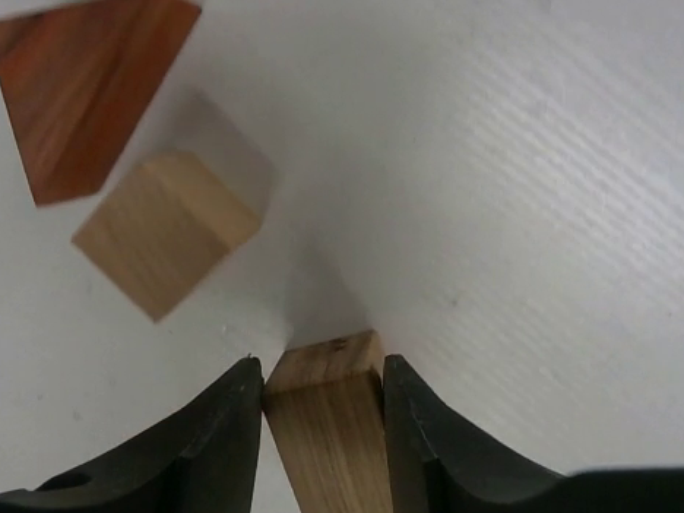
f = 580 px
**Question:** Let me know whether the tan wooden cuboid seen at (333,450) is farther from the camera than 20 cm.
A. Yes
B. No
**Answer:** B

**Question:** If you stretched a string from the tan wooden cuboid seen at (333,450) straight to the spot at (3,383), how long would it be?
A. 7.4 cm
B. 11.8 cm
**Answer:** B

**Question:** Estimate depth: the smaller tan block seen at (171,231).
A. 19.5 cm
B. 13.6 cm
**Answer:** B

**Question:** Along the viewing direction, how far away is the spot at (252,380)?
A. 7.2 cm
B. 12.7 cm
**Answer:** B

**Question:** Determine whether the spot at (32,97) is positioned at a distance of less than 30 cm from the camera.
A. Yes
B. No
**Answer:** A

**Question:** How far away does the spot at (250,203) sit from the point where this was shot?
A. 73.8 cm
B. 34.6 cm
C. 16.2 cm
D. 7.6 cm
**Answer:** C

